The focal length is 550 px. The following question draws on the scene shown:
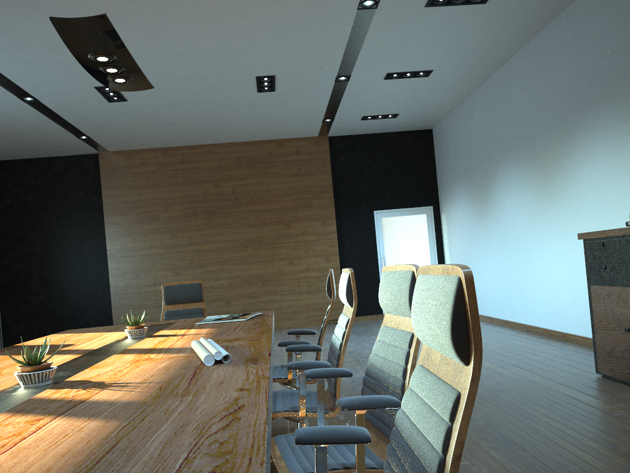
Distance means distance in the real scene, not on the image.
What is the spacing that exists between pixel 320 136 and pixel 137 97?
410 centimetres

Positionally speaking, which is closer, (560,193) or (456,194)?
(560,193)

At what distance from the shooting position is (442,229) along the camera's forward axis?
1113 cm

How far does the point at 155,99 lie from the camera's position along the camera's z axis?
7947 millimetres

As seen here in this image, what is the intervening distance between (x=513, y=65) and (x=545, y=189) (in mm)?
1836

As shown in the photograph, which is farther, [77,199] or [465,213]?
[77,199]

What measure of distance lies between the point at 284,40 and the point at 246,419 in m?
5.68

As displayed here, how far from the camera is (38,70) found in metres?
6.54

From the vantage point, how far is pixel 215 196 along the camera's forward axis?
10780 millimetres

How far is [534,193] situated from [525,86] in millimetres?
1365

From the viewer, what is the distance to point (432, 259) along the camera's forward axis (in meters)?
11.1

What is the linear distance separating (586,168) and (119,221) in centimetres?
813

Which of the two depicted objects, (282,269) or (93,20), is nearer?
(93,20)

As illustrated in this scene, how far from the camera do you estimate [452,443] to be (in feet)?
3.52

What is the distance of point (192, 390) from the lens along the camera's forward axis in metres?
1.70

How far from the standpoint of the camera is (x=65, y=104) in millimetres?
7812

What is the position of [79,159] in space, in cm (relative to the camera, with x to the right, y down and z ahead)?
(-453, -148, 1073)

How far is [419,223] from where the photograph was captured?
11155 mm

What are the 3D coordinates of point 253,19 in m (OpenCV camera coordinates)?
(-0.63, -2.20, 5.74)

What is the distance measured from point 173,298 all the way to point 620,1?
16.4 ft

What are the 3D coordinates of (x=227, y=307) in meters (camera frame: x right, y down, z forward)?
(-1.70, 1.37, 10.65)

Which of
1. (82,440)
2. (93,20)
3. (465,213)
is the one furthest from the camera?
(465,213)

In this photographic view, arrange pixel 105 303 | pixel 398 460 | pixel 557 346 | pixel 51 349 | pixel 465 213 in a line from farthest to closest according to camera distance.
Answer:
pixel 105 303 > pixel 465 213 > pixel 557 346 > pixel 51 349 > pixel 398 460
